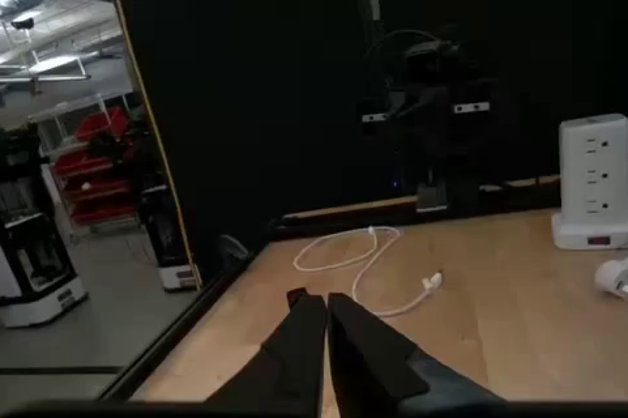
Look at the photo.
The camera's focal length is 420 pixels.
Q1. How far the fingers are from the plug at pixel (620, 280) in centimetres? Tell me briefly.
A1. 42.2cm in a straight line.

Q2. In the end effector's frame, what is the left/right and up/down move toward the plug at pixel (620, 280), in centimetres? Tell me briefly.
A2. The gripper should go 30.9cm right and 11.7cm down.

